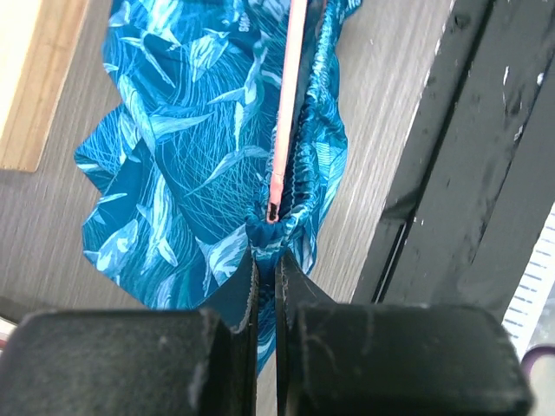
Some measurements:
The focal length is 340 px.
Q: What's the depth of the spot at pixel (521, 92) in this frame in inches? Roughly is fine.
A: 12 in
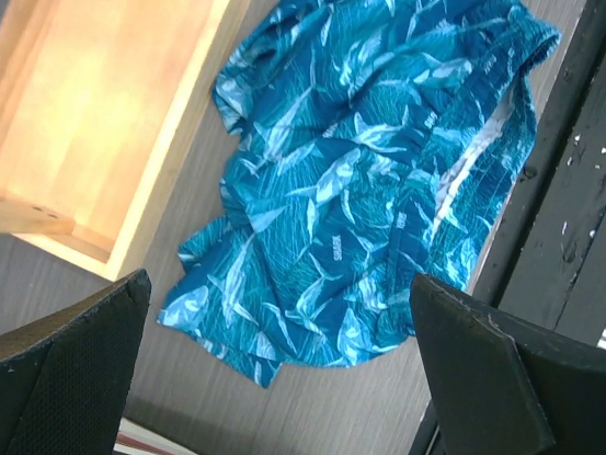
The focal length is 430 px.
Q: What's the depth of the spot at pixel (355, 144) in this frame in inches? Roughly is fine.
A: 16 in
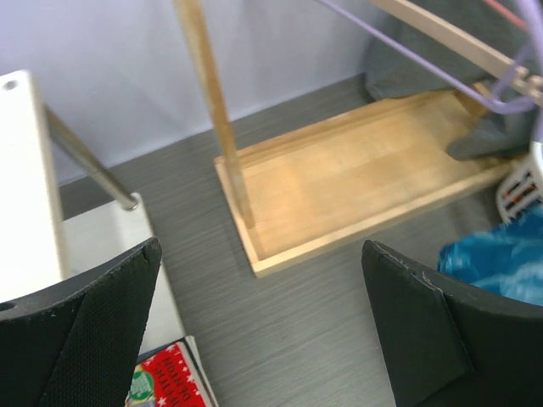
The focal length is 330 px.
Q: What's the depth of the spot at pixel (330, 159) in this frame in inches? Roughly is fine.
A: 27 in
